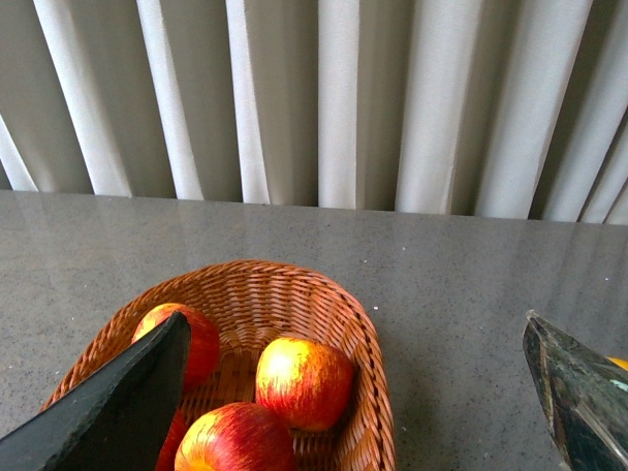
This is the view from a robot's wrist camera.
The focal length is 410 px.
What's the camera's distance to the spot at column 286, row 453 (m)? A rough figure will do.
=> 0.25
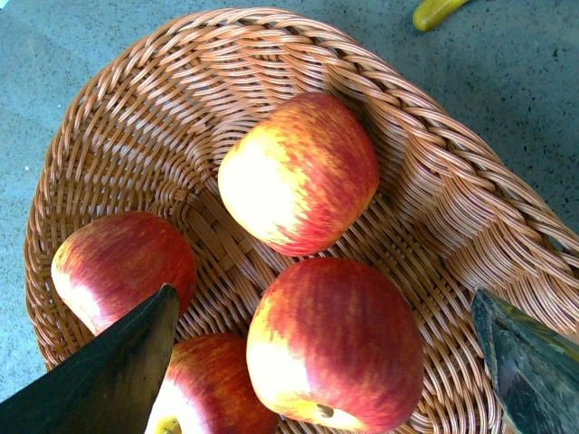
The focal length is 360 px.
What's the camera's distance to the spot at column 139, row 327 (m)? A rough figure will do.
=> 0.08
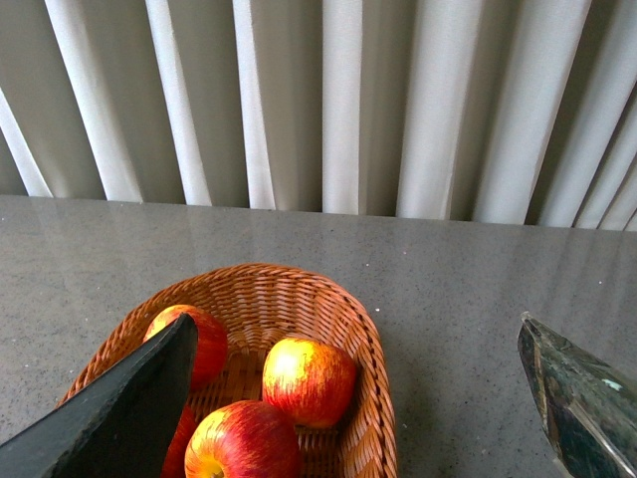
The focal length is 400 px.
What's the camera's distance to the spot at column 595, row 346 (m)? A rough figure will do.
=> 0.43
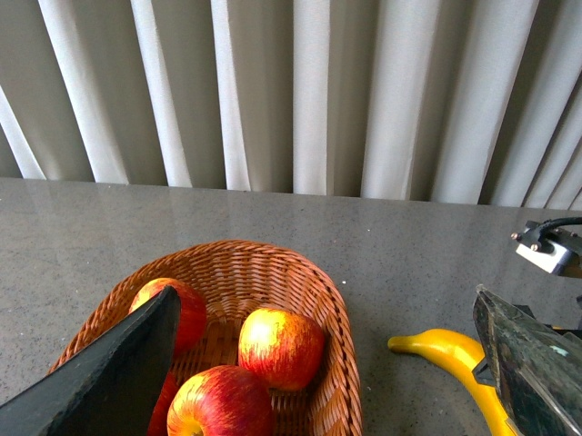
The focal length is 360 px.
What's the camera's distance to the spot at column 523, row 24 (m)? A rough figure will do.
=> 0.49
